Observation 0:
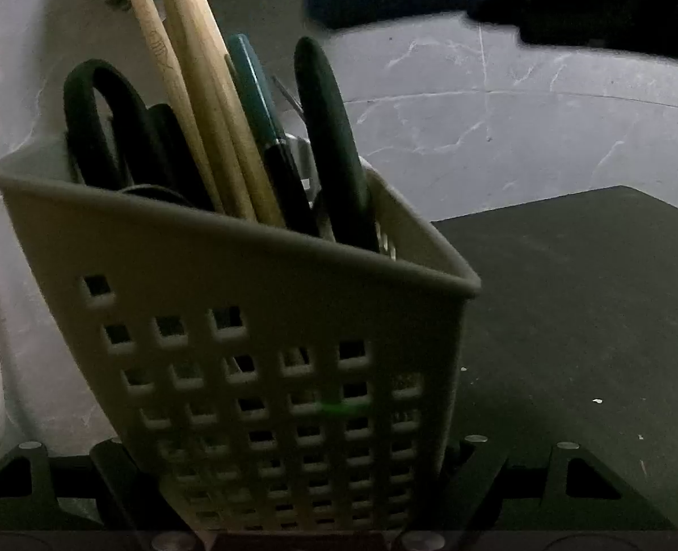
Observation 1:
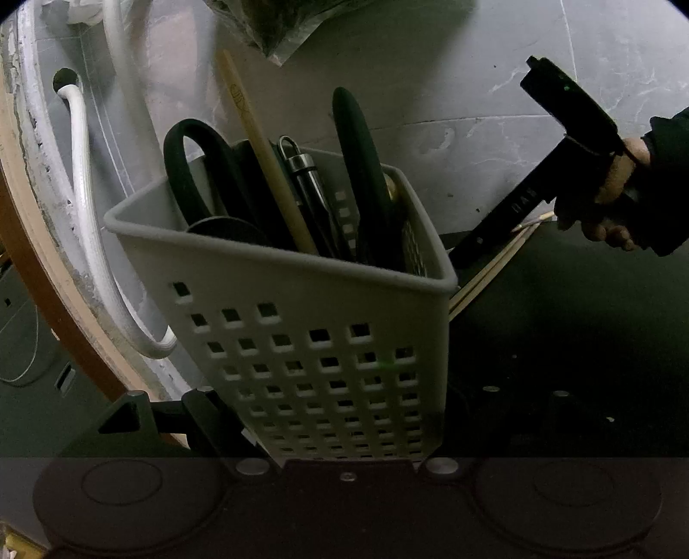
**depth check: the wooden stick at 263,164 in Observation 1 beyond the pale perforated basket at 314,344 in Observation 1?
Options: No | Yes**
Yes

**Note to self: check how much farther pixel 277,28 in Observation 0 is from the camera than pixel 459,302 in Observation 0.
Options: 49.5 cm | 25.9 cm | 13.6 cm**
25.9 cm

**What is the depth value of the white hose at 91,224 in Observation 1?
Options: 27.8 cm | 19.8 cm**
19.8 cm

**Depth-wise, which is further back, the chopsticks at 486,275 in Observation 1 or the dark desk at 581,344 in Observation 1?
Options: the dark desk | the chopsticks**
the chopsticks

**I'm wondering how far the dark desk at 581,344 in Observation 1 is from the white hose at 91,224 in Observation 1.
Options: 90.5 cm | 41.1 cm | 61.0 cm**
41.1 cm

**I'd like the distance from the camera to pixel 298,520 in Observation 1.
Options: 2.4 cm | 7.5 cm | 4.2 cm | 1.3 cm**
4.2 cm

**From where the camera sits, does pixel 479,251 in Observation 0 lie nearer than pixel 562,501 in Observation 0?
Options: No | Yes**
No

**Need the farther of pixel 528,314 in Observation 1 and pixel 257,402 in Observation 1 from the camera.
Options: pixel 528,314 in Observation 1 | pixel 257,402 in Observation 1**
pixel 528,314 in Observation 1

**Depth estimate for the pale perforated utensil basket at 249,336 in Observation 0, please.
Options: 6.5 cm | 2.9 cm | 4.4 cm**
6.5 cm

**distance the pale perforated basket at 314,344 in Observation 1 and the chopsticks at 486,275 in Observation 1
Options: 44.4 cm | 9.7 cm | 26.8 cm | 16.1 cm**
26.8 cm

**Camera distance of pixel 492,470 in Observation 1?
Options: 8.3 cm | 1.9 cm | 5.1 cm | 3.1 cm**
5.1 cm

